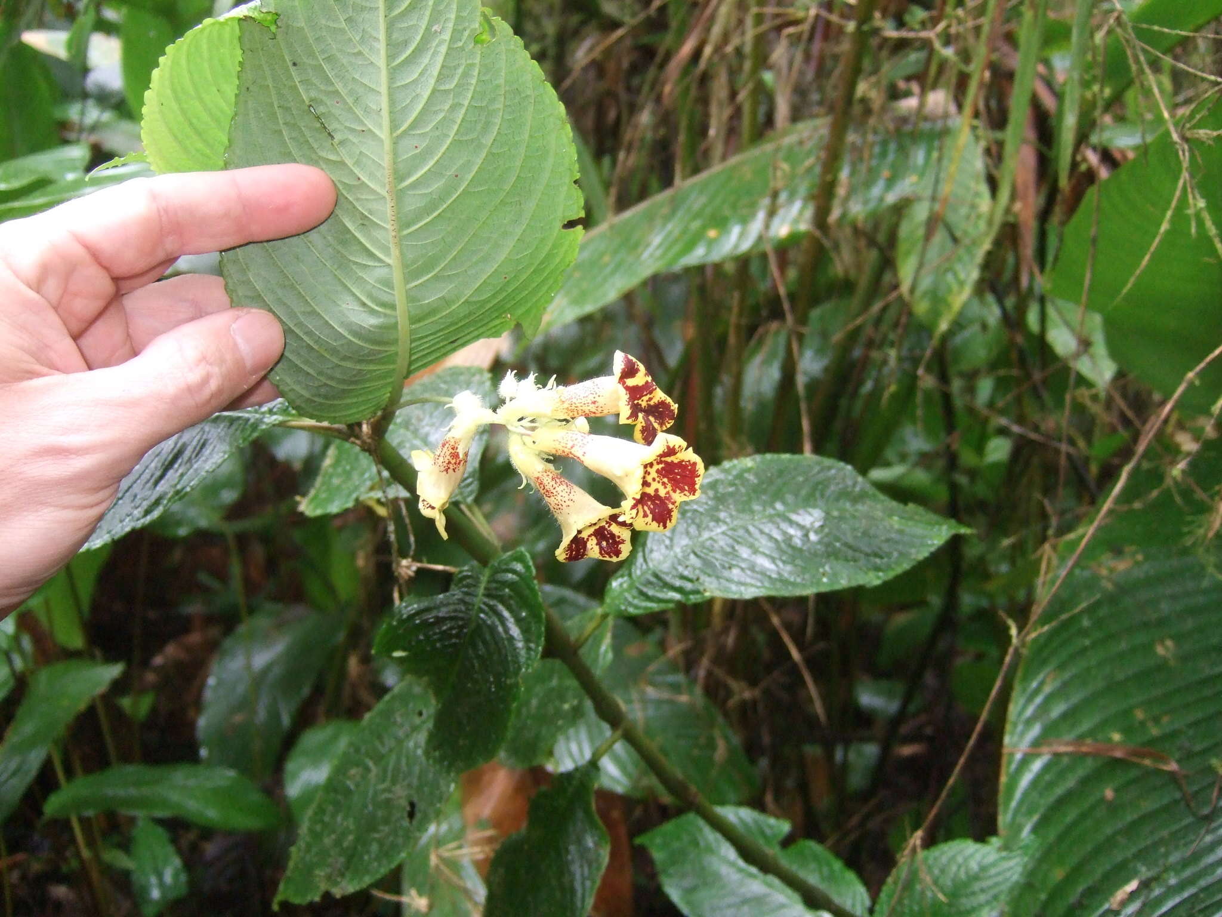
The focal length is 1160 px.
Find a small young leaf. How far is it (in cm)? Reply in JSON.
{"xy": [776, 536], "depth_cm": 32.1}
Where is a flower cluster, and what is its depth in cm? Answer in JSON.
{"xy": [571, 437], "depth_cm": 25.7}
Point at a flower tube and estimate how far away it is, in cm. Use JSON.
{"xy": [633, 471], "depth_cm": 25.2}
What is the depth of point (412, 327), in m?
0.248
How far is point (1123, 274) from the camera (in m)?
0.402
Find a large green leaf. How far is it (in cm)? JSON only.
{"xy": [754, 208], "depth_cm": 47.8}
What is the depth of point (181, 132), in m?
0.245
